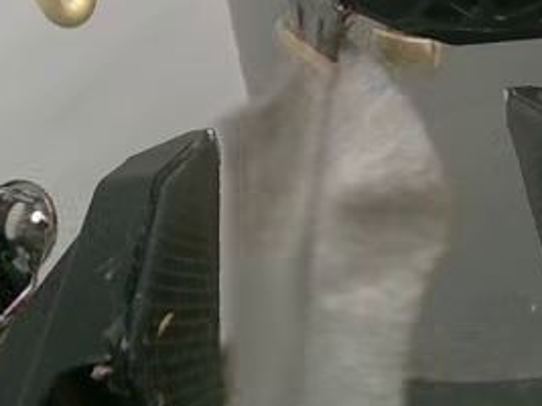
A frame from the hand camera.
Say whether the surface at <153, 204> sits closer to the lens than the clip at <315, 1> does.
yes
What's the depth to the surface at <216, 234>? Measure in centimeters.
Somewhere near 10.2cm.
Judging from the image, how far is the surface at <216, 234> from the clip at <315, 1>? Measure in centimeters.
It's about 8.7cm.
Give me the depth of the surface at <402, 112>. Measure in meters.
About 0.184m.
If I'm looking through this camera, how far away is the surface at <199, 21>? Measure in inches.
36.8in from the camera.
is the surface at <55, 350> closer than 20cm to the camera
yes
